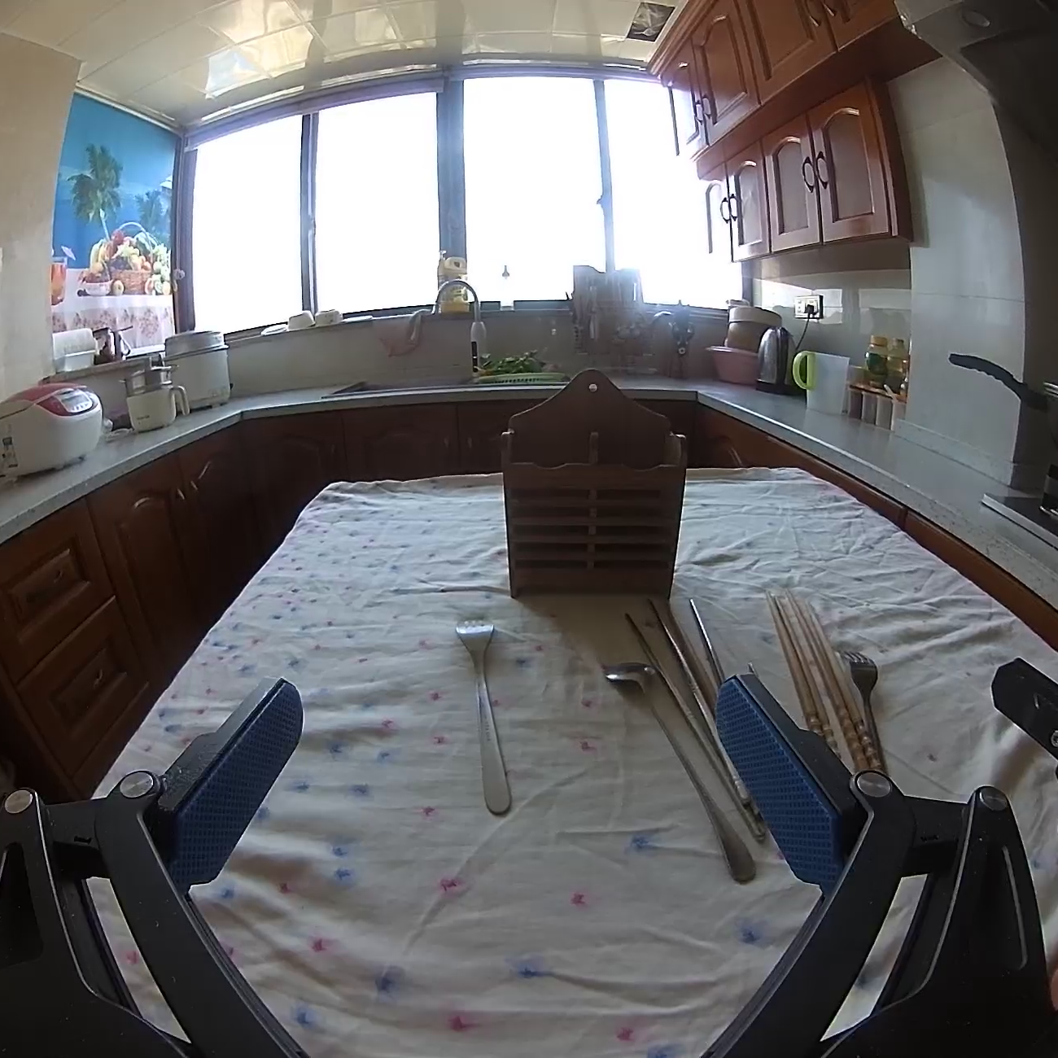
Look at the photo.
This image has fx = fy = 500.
Q: If this photo were flipped top to bottom, which half would the kettle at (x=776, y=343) appear in, right or left?
A: right
Q: To put the kettle dead centre, is aiming the camera a bit more to the right the correct fix?
A: yes
